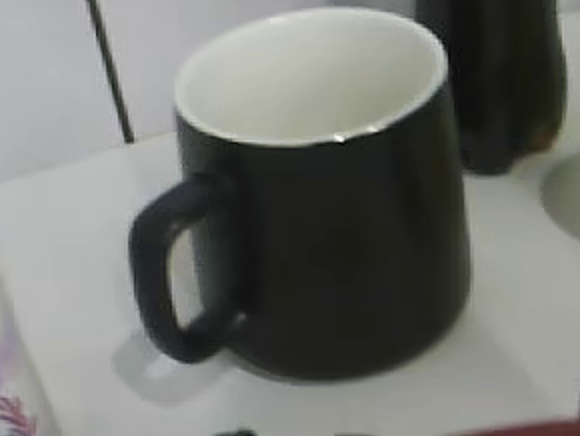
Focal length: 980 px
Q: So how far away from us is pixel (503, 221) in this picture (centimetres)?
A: 35.9 cm.
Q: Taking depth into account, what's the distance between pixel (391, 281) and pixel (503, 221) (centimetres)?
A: 9.2 cm.
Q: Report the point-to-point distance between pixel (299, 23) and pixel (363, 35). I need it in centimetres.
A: 2.1 cm.
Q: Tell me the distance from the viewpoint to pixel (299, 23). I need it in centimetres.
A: 31.6 cm.
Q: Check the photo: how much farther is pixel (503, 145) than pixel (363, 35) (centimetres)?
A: 6.3 cm.
